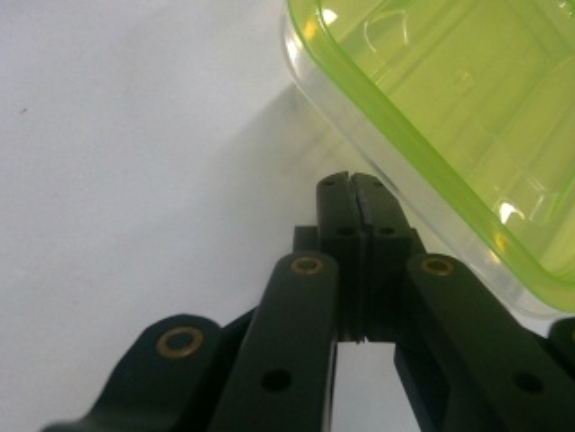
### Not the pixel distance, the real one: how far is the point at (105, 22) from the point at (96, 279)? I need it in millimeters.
Approximately 75 millimeters

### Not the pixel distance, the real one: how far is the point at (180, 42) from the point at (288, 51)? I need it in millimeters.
Approximately 34 millimeters

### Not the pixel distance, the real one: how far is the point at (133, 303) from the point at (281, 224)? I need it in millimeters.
Approximately 47 millimeters

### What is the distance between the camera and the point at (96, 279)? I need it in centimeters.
Approximately 11.0 centimeters

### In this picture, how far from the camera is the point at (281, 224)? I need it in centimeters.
Approximately 12.4 centimeters

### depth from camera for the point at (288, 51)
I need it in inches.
Approximately 5.2 inches

